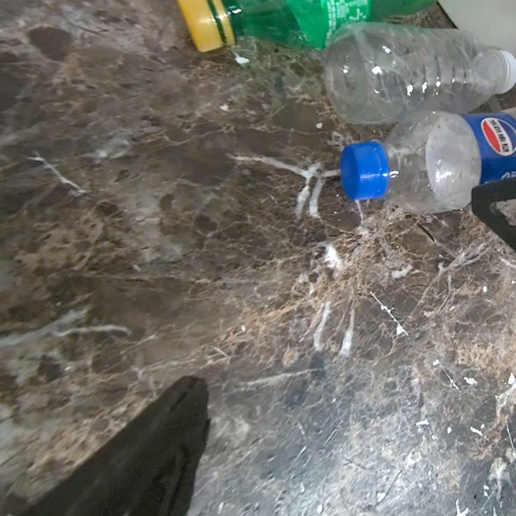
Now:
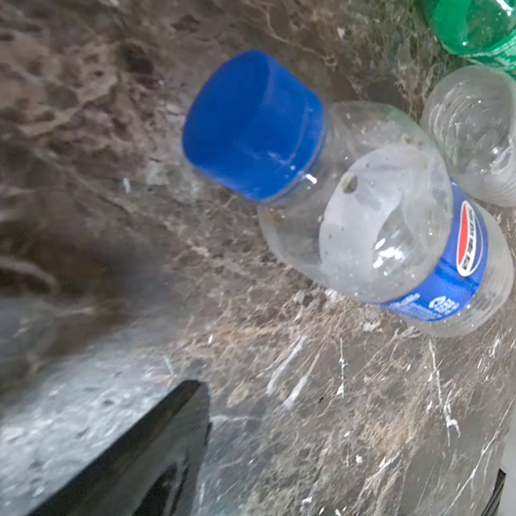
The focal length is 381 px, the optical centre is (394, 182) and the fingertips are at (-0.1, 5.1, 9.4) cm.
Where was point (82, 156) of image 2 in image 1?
[106, 266]
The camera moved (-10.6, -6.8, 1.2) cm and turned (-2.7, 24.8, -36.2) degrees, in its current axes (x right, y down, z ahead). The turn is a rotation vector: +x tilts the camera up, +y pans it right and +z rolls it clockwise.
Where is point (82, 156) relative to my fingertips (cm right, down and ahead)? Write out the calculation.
In image 1: (106, 266)
Lens distortion: small
Corrected for the turn = (106, 266) rotated by (2.7, -24.8, 36.2) degrees = (-292, -92)
Parallax in x = -292 − 82 = -374 px
Pixels from centre = -292 − 394 = -686 px
Depth = (focal length × move right − pixels from centre × move ahead) ÷ parallax = (381 × (-10.6) − (-686) × 1.2) ÷ (-374) = (-4038.6 − (-823.2)) ÷ (-374) = -3215.4 ÷ (-374) = 8.6 cm
Right of the camera = (x − centre x) × depth ÷ focal length = (82 − 394) × 8.6 ÷ 381 = -7.0 cm
Down from the camera = (y − centre y) × depth ÷ focal length = (156 − 182) × 8.6 ÷ 381 = -0.6 cm
From the fingertips = (right, down, depth) − fingertips = (-7.0, -0.6, 8.6) − (-0.1, 5.1, 9.4) = (-6.9, -5.7, -0.8) cm
Between the fingers? no
